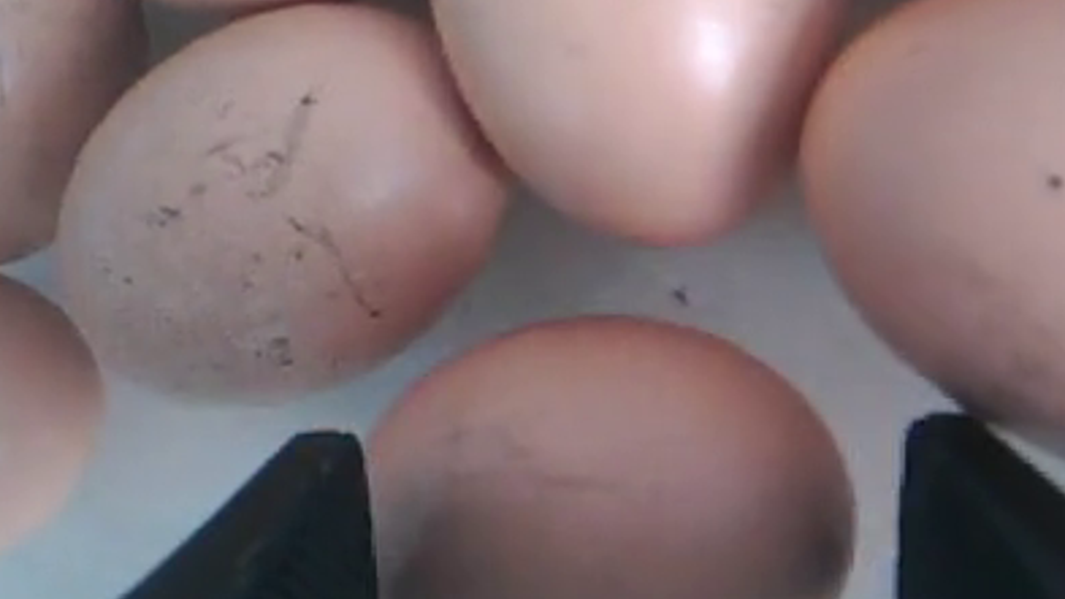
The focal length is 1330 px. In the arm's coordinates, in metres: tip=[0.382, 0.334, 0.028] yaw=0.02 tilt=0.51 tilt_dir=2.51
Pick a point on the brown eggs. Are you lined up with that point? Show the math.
Brown eggs: pixel (605, 543)
Where the gripper would land: (634, 525)
Gap right in the picture ~ 0.001 m
Gap up in the picture ~ 0.002 m
Picture right, in the arm's axes = (cos(yaw), sin(yaw)) = (cos(0.02), sin(0.02)) = (1.000, 0.020)
Picture up, in the arm's axes = (-sin(yaw), cos(yaw)) = (-0.020, 1.000)
Move = gap right * picture right + gap up * picture up = 0.001 * (1.000, 0.020) + 0.002 * (-0.020, 1.000) = (0.001, 0.002) m
New position = tip + move = (0.382, 0.334) + (0.001, 0.002) = (0.383, 0.336) m
Distance to move = sqrt(0.001**2 + 0.002**2) = 0.002 m
Lined up (within 0.02 m)? 0.002 < 0.02, so yes
